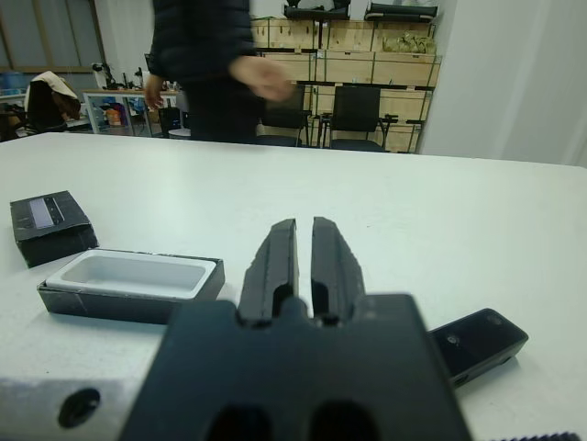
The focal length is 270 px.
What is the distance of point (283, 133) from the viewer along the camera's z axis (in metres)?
2.732

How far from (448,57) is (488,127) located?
66.9 centimetres

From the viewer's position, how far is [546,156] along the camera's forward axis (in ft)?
7.405

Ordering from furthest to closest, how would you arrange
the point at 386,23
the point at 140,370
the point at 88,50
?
the point at 88,50, the point at 386,23, the point at 140,370

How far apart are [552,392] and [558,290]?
114mm

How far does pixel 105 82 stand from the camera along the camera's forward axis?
333.7 cm

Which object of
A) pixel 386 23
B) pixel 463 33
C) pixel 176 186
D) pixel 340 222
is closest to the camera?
pixel 340 222

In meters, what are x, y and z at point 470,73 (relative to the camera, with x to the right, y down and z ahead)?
(1.356, -1.312, 2.174)

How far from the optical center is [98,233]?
0.888 feet

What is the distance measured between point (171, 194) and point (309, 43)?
2768mm

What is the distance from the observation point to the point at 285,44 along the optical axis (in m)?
2.577

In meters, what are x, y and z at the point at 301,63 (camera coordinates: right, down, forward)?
(-0.015, -1.665, 2.635)

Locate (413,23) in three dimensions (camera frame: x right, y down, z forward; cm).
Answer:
(96.9, -186.4, 236.4)

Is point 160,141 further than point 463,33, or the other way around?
point 463,33

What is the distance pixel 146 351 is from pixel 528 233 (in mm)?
381

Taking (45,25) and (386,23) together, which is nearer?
(386,23)

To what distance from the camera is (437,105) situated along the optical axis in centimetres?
236.5

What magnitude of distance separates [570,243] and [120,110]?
5.625 m

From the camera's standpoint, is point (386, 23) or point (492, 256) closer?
point (492, 256)

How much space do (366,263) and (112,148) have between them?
65.4 cm

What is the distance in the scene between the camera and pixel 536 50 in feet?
6.431

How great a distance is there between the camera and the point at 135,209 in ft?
1.066

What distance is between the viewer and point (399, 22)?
2371 millimetres
